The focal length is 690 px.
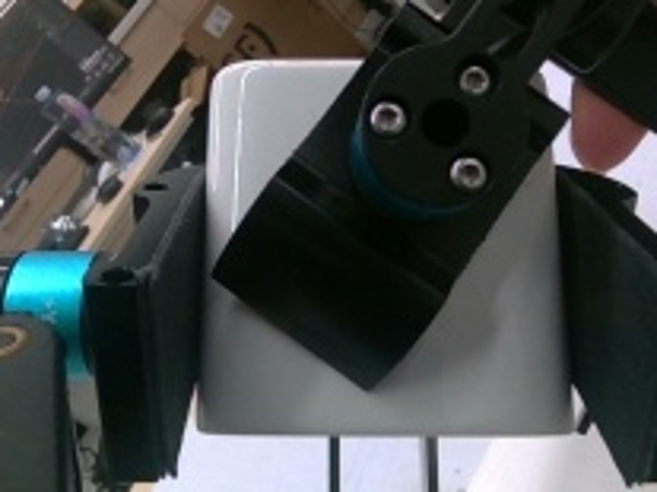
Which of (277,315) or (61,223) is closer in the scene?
(277,315)

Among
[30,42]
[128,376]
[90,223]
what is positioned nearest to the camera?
[128,376]

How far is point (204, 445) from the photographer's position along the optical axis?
449 millimetres

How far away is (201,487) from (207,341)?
0.36 meters

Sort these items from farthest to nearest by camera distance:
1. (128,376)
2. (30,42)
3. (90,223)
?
(30,42) → (90,223) → (128,376)

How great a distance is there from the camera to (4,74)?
1.68 meters

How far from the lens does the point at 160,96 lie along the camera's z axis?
8.605ft

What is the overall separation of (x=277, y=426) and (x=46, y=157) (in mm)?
1791

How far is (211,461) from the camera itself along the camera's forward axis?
1.415 feet

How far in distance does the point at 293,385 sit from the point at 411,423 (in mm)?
16

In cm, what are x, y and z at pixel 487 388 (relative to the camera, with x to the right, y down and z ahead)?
(2.1, 1.9, 9.2)

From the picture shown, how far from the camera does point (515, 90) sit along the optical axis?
0.08 meters

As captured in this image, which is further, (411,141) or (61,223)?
(61,223)

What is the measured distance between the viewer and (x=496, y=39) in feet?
0.25

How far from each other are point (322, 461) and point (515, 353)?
0.27 m

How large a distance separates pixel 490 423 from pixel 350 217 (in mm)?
33

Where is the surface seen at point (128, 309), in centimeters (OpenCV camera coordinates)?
(-2.1, 0.7, 7.3)

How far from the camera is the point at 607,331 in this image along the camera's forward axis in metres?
0.08

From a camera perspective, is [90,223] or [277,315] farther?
[90,223]

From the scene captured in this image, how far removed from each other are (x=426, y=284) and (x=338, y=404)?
20 millimetres

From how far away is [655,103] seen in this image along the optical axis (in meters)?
0.12

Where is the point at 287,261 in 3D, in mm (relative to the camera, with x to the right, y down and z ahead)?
(-6, 2, 95)

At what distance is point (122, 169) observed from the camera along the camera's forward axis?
1613 millimetres
